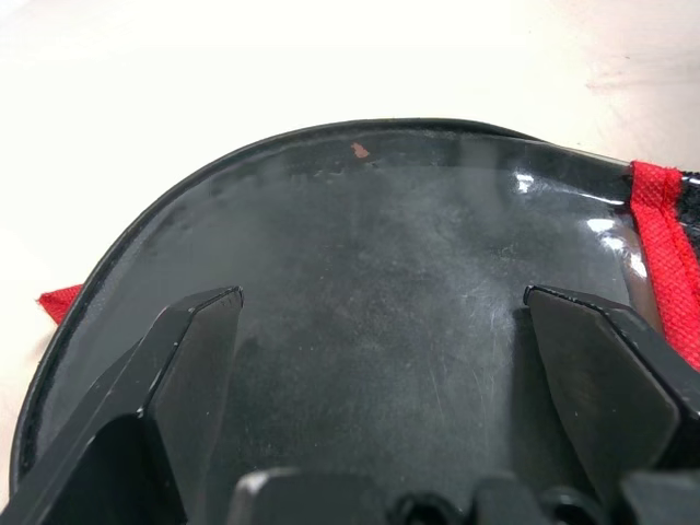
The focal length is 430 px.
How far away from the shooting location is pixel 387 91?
0.186 m

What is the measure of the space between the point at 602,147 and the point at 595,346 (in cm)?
10.5

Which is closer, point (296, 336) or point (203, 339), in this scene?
point (203, 339)

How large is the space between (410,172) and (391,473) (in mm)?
87

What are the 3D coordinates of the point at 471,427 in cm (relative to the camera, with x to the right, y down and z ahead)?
(2.7, 3.5, 9.4)

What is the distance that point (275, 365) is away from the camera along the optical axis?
0.353 feet

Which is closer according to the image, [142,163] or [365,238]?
[365,238]

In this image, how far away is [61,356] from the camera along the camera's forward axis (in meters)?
0.113

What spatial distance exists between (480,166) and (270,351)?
82 millimetres

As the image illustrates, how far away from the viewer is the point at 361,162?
0.140 metres

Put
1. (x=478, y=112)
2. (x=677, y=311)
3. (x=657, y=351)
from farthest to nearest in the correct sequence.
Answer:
(x=478, y=112)
(x=677, y=311)
(x=657, y=351)

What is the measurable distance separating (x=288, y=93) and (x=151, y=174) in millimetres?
71

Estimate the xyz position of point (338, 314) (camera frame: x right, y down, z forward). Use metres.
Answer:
(-0.003, 0.012, 0.113)

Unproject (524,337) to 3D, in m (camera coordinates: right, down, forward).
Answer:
(0.042, 0.017, 0.103)

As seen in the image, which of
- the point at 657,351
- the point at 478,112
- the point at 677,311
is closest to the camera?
the point at 657,351

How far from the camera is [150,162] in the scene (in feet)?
0.585

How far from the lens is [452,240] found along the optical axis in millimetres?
120

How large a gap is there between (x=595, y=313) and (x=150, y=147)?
182mm

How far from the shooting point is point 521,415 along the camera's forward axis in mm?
94

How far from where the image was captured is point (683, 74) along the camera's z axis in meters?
0.168

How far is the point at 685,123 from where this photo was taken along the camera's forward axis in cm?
15.1

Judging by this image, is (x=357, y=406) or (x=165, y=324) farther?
(x=357, y=406)
